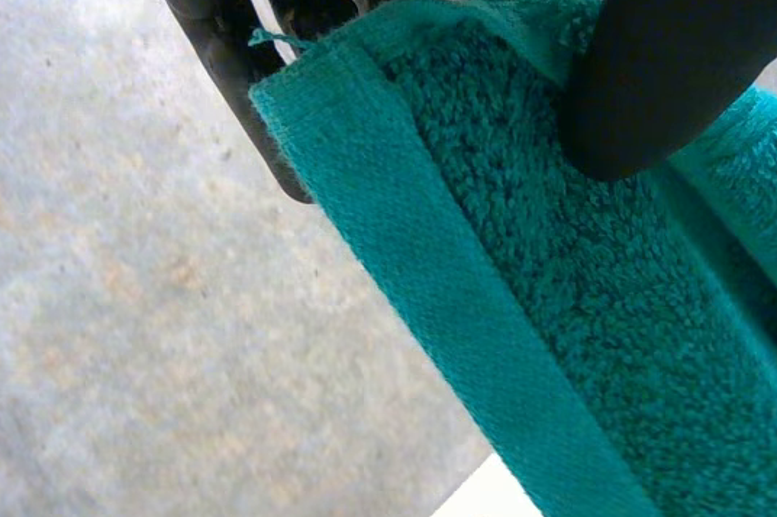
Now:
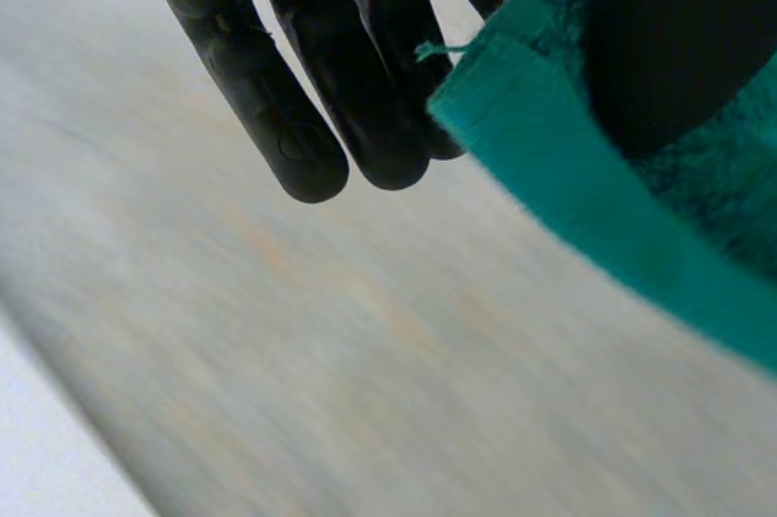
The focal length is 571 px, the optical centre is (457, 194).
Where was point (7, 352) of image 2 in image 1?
out of view
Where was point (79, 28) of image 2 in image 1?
out of view
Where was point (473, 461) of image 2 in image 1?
[152, 384]
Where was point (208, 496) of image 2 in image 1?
out of view
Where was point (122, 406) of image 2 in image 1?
out of view
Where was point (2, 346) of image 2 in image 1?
out of view
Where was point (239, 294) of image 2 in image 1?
out of view
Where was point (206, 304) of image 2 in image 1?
out of view
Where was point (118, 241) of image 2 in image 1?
out of view
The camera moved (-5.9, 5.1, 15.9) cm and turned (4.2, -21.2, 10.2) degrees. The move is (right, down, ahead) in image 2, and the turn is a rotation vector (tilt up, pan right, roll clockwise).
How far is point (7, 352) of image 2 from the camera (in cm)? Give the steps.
Same point in image 1: out of view, so can't triangulate
Estimated depth ≈ 51.2 cm
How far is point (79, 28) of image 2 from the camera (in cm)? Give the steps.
Same point in image 1: out of view, so can't triangulate
Estimated depth ≈ 57.4 cm
